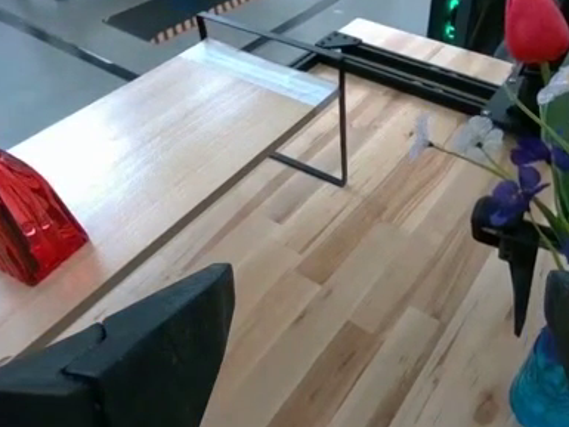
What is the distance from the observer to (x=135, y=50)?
8.916ft

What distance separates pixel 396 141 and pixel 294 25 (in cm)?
234.5

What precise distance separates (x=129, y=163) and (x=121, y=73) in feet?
7.653

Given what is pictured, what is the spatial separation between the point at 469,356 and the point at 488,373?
0.022 metres

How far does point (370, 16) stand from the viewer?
2.836m

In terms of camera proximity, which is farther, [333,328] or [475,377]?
[333,328]

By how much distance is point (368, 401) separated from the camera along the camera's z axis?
0.421 meters

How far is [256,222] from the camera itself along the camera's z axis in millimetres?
585

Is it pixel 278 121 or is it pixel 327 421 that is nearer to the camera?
pixel 327 421

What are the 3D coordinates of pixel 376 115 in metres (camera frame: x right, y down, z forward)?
(0.141, -0.148, 0.716)

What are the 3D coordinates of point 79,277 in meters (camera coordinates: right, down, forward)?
(-0.142, 0.045, 0.359)

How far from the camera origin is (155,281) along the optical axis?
21.21 inches

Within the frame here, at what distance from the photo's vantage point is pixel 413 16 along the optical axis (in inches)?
110.48

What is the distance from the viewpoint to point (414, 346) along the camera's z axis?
451 mm

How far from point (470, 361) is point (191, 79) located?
410mm

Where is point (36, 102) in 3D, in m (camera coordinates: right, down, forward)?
(-1.160, -0.527, 2.442)

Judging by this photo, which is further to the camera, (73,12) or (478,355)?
(73,12)

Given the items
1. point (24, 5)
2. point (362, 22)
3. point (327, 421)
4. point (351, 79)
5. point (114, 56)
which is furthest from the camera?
point (24, 5)

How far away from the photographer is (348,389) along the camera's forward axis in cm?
43.0

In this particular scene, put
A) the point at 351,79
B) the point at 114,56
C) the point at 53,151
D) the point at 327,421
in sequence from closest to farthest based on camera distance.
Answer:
the point at 327,421, the point at 53,151, the point at 351,79, the point at 114,56

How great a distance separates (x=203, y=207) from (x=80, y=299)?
0.112 m

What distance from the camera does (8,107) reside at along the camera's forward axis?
95.93 inches

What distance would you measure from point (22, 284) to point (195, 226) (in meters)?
0.246
